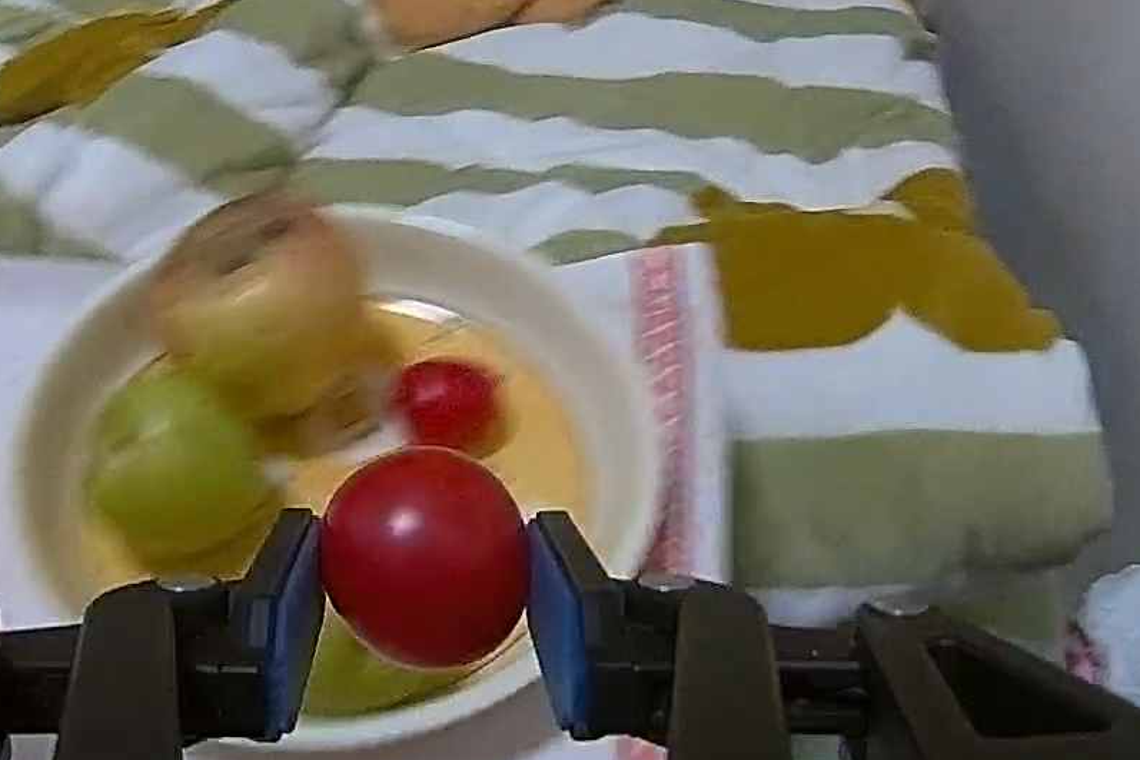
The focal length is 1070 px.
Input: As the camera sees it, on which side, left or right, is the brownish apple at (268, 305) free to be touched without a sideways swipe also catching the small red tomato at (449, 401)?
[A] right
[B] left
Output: B
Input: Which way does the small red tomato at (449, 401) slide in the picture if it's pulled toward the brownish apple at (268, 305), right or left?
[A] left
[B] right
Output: A
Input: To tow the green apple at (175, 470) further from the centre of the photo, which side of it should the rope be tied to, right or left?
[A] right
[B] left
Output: B
